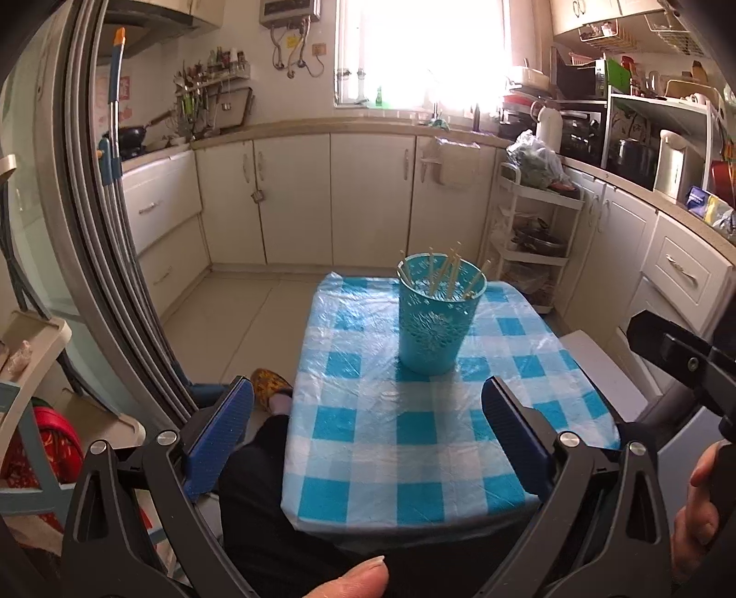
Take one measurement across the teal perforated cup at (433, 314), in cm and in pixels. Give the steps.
Physical span ≈ 10.6 cm
Edges: (399, 314), (474, 314)
Span in pixels = 474 - 399 = 75 px
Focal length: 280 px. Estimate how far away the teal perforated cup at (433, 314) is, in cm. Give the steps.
Distance from the camera = focal length × physical span / span in pixels = 280 × 10.6 / 75 = 39.6 cm
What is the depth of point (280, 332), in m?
1.148
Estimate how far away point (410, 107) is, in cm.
143.8
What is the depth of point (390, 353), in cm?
47.9
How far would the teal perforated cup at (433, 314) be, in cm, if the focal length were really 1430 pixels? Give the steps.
Distance from the camera = focal length × physical span / span in pixels = 1430 × 10.6 / 75 = 202.1 cm
